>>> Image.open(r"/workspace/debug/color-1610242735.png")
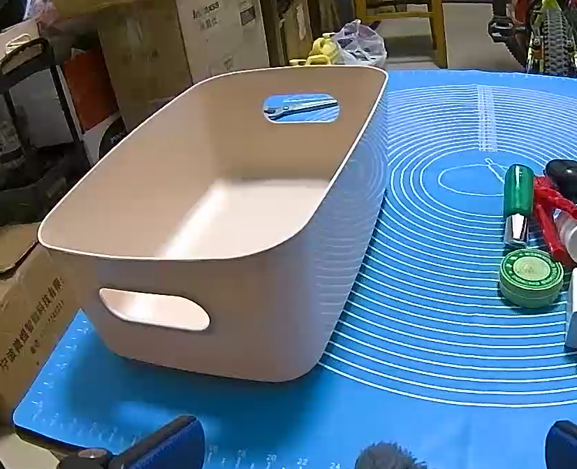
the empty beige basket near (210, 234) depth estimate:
19 inches
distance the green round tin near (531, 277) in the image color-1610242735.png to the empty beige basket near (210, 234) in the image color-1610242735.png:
11 inches
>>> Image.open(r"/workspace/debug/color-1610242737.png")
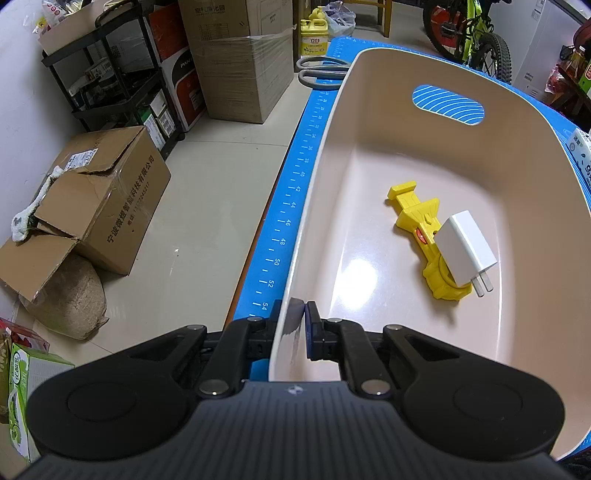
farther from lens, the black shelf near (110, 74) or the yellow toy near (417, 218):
the black shelf
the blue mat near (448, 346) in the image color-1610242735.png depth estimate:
13 inches
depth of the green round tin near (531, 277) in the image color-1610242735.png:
14 inches
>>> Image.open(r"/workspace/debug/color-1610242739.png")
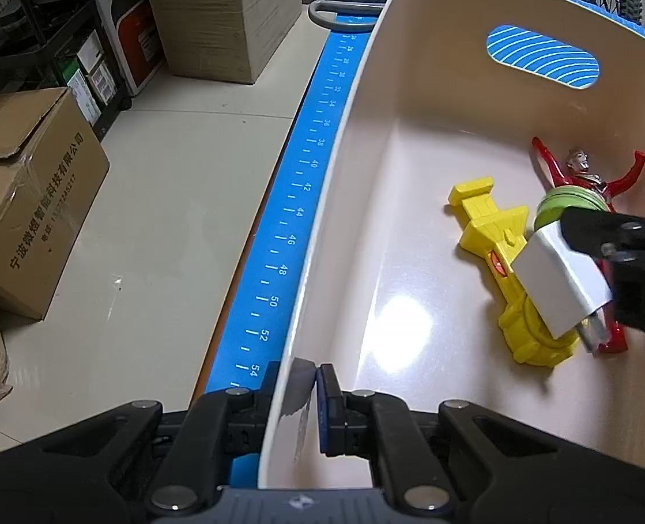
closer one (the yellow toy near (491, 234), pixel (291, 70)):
the yellow toy near (491, 234)
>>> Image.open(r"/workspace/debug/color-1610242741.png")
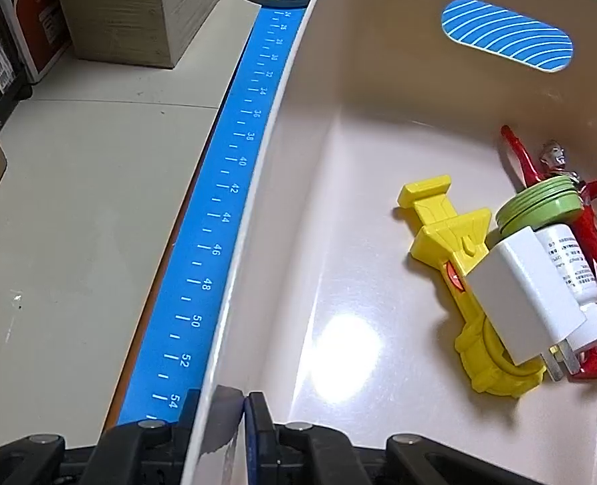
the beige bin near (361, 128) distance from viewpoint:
12 inches
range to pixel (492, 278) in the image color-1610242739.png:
9 inches
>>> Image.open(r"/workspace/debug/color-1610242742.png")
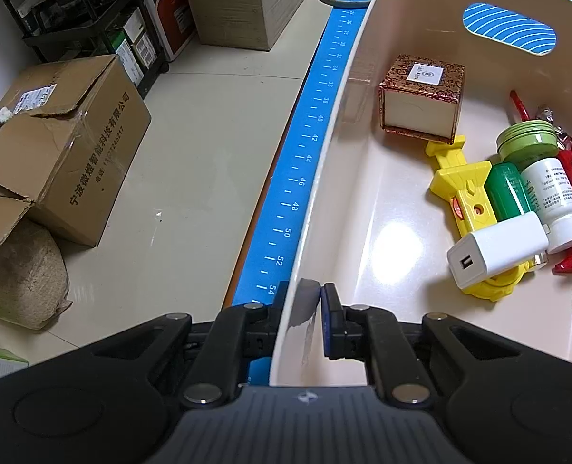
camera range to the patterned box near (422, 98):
8 inches
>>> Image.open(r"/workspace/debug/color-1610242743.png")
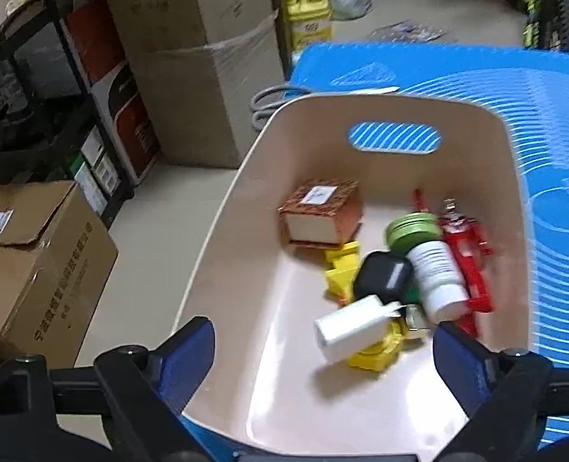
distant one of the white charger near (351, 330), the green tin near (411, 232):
the green tin
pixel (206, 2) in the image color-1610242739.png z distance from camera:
31 inches
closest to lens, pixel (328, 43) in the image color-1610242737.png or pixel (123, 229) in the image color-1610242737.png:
pixel (123, 229) in the image color-1610242737.png
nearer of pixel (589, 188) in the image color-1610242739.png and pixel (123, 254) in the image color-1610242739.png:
pixel (589, 188) in the image color-1610242739.png
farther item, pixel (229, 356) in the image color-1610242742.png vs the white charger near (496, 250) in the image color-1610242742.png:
the white charger near (496, 250) in the image color-1610242742.png
